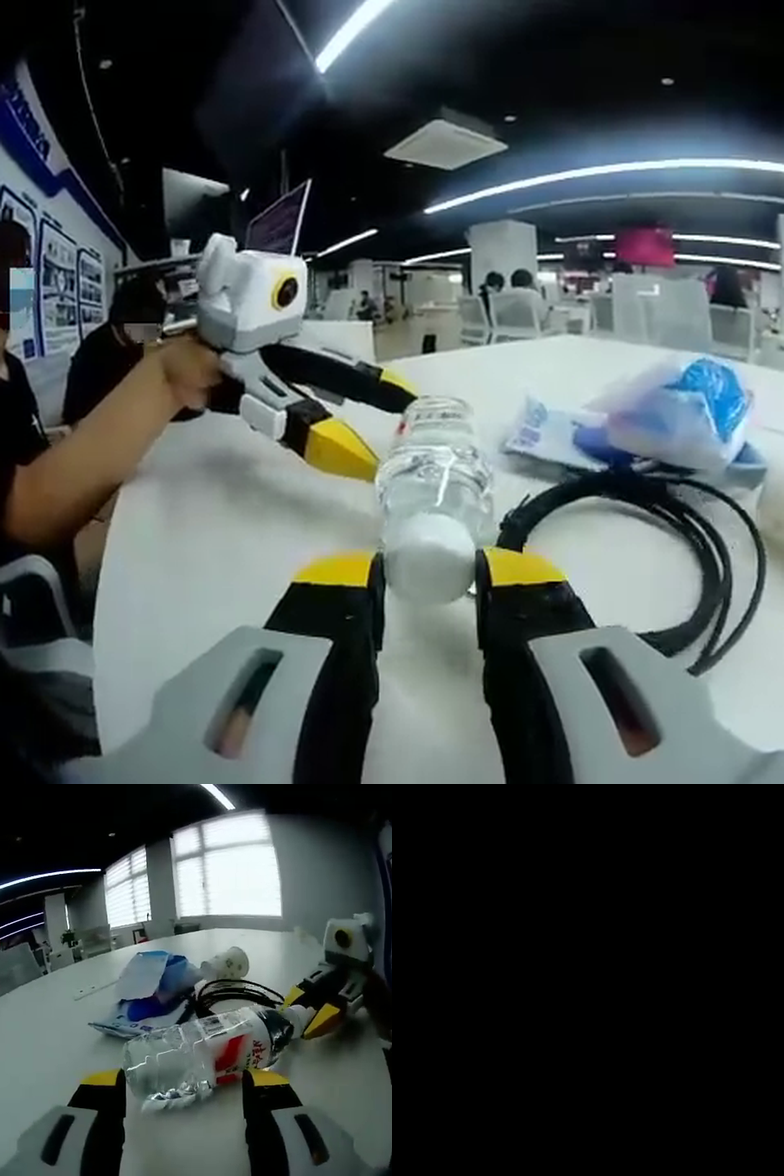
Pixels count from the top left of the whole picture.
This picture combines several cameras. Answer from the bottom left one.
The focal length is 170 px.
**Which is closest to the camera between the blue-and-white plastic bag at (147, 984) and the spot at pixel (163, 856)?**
The blue-and-white plastic bag at (147, 984)

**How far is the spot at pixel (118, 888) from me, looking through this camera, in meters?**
Around 3.614 m

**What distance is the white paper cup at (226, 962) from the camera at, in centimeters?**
Around 33.0 cm

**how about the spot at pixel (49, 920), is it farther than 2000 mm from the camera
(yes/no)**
Yes

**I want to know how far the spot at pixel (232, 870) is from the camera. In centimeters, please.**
Around 219.5 cm

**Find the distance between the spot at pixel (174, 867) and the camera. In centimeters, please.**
Around 265.8 cm

